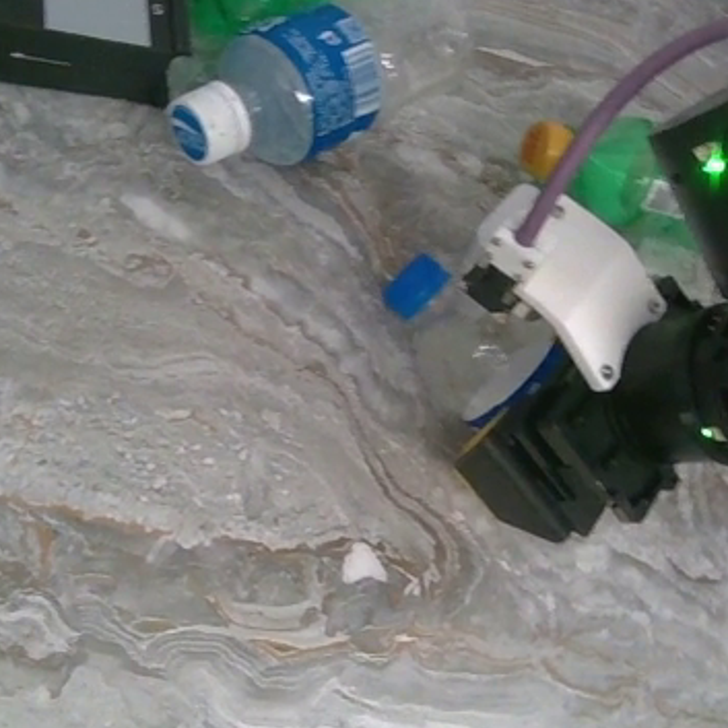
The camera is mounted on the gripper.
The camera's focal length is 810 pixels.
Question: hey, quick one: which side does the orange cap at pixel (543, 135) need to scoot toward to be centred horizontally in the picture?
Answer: left

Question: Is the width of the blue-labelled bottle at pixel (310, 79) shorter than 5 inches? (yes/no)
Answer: yes

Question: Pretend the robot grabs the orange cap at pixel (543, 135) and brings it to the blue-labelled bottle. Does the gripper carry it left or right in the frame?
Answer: left

